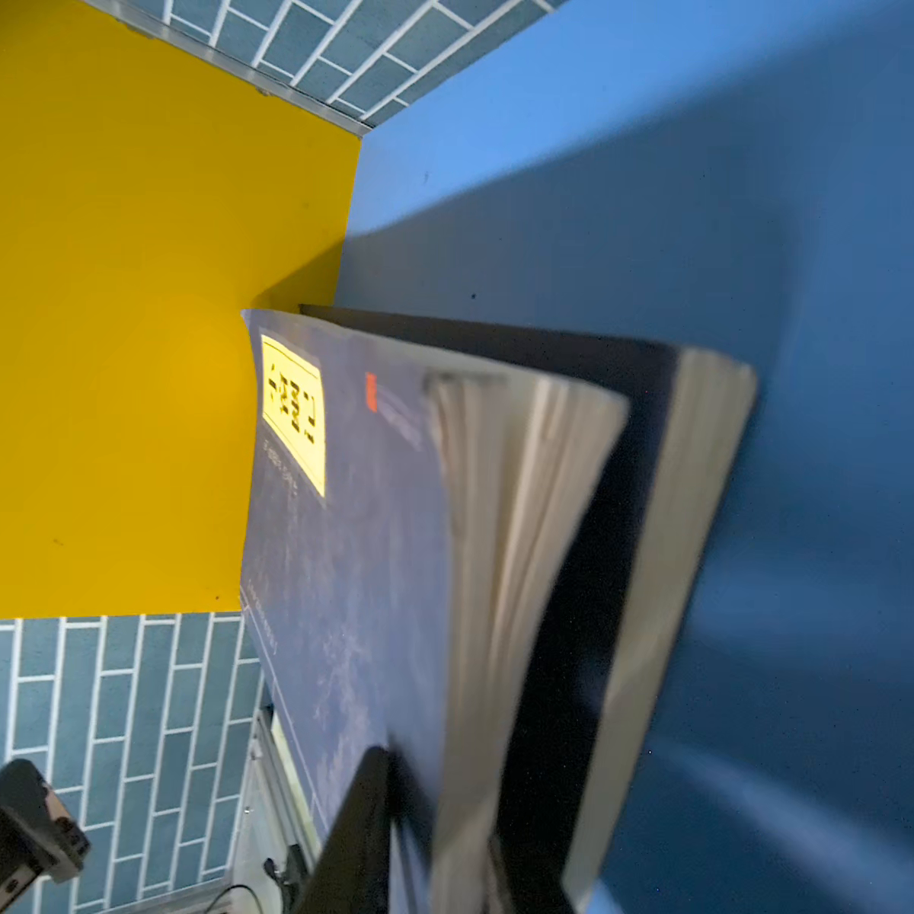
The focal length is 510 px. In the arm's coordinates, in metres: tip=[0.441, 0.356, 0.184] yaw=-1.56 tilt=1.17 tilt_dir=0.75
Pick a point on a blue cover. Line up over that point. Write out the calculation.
Blue cover: pixel (345, 563)
Spot straight below the gripper: (522, 756)
Offset right in the image ≈ -0.020 m
Offset up in the image ≈ 0.038 m
Image right, in the arm's axes = (cos(yaw), sin(yaw)) = (cos(-1.56), sin(-1.56)) = (0.011, -1.000)
Image up, in the arm's axes = (-sin(yaw), cos(yaw)) = (1.000, 0.011)
Move = offset right × image right + offset up × image up = -0.020 × (0.011, -1.000) + 0.038 × (1.000, 0.011) = (0.038, 0.020) m
Goal = tip + move = (0.441, 0.356) + (0.038, 0.020) = (0.479, 0.376) m
Distance to move = √(0.038² + 0.020²) = 0.043 m
Lined up already (within 0.02 m)? 0.043 ≥ 0.02, so no
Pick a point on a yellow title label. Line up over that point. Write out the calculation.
Yellow title label: pixel (304, 429)
Spot straight below the gripper: (522, 756)
Offset right in the image ≈ -0.045 m
Offset up in the image ≈ 0.075 m
Image right, in the arm's axes = (cos(yaw), sin(yaw)) = (cos(-1.56), sin(-1.56)) = (0.011, -1.000)
Image up, in the arm's axes = (-sin(yaw), cos(yaw)) = (1.000, 0.011)
Move = offset right × image right + offset up × image up = -0.045 × (0.011, -1.000) + 0.075 × (1.000, 0.011) = (0.075, 0.046) m
Goal = tip + move = (0.441, 0.356) + (0.075, 0.046) = (0.516, 0.402) m
Distance to move = √(0.075² + 0.046²) = 0.088 m
Lined up already (within 0.02 m)? 0.088 ≥ 0.02, so no
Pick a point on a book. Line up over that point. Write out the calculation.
Book: pixel (619, 595)
Spot straight below the gripper: (522, 756)
Offset right in the image ≈ 0.041 m
Offset up in the image ≈ 0.028 m
Image right, in the arm's axes = (cos(yaw), sin(yaw)) = (cos(-1.56), sin(-1.56)) = (0.011, -1.000)
Image up, in the arm's axes = (-sin(yaw), cos(yaw)) = (1.000, 0.011)
Move = offset right × image right + offset up × image up = 0.041 × (0.011, -1.000) + 0.028 × (1.000, 0.011) = (0.028, -0.041) m
Goal = tip + move = (0.441, 0.356) + (0.028, -0.041) = (0.469, 0.315) m
Distance to move = √(0.028² + (-0.041)²) = 0.050 m
Lined up already (within 0.02 m)? 0.050 ≥ 0.02, so no
